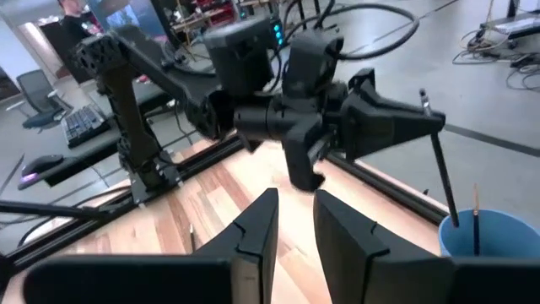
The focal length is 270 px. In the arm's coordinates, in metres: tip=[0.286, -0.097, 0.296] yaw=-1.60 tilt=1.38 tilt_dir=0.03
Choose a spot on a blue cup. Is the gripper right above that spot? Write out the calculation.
Blue cup: pixel (509, 237)
Where the gripper would land: below the image
Offset right in the image ≈ 0.187 m
Offset up in the image ≈ 0.112 m
Image right, in the arm's axes = (cos(yaw), sin(yaw)) = (cos(-1.60), sin(-1.60)) = (-0.029, -1.000)
Image up, in the arm's axes = (-sin(yaw), cos(yaw)) = (1.000, -0.029)
Move = offset right * image right + offset up * image up = 0.187 * (-0.029, -1.000) + 0.112 * (1.000, -0.029) = (0.107, -0.190) m
Goal = tip + move = (0.286, -0.097) + (0.107, -0.190) = (0.393, -0.287) m
Length of the move = sqrt(0.107^2 + (-0.190)^2) = 0.218 m
Lined up (within 0.02 m)? 0.218 >= 0.02, so no
